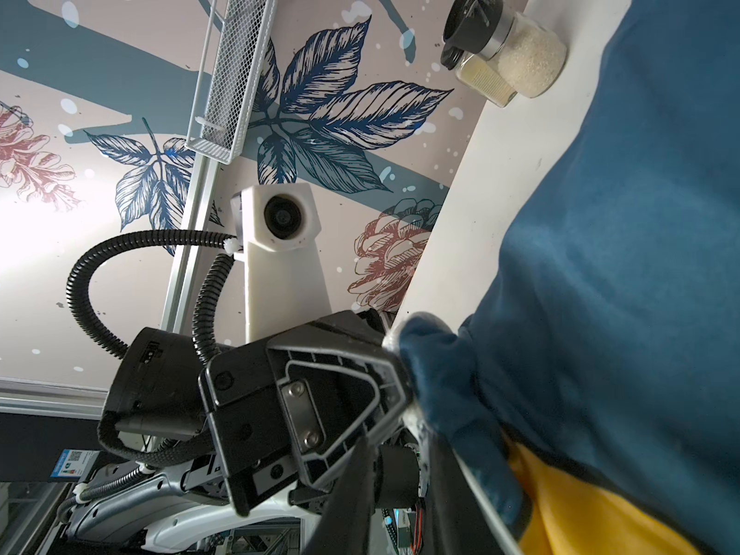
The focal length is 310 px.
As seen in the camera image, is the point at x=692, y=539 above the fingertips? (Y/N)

N.

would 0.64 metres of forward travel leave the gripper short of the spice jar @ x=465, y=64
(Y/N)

N.

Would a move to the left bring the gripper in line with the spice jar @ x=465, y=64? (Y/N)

N.

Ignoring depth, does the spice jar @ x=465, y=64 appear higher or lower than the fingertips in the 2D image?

Higher.

